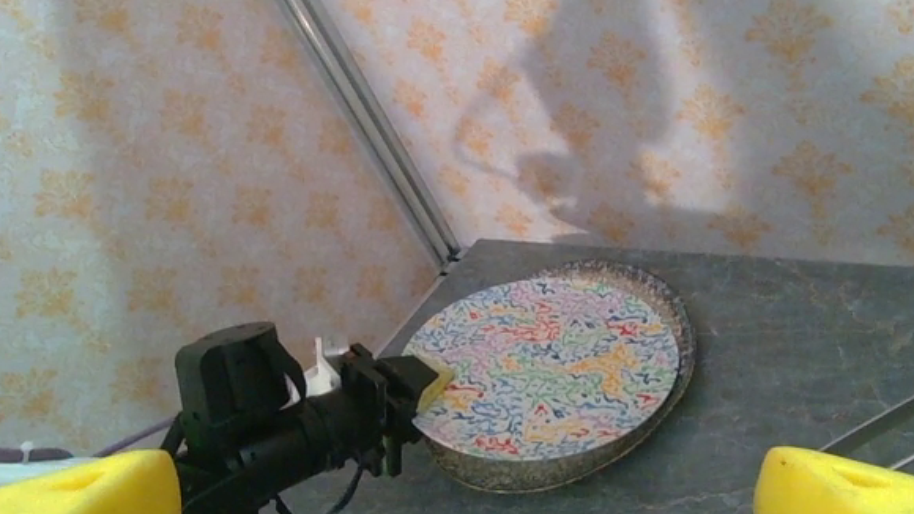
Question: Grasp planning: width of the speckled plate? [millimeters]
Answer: 252

